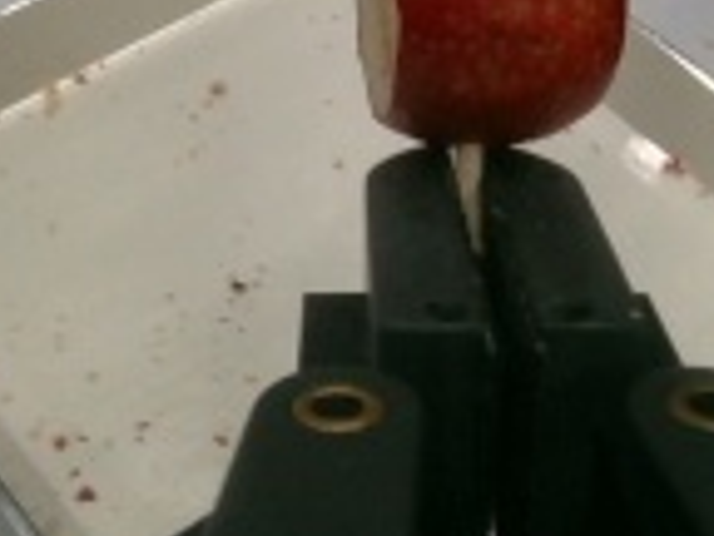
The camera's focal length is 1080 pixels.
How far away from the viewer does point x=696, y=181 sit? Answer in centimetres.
Approx. 21.8 centimetres

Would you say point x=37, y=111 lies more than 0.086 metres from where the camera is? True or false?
True

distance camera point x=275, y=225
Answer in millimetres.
Approx. 197 millimetres

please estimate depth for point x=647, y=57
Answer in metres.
Approx. 0.216 metres

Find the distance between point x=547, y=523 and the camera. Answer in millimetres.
Approx. 77 millimetres

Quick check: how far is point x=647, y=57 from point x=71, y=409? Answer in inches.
Approx. 5.1 inches

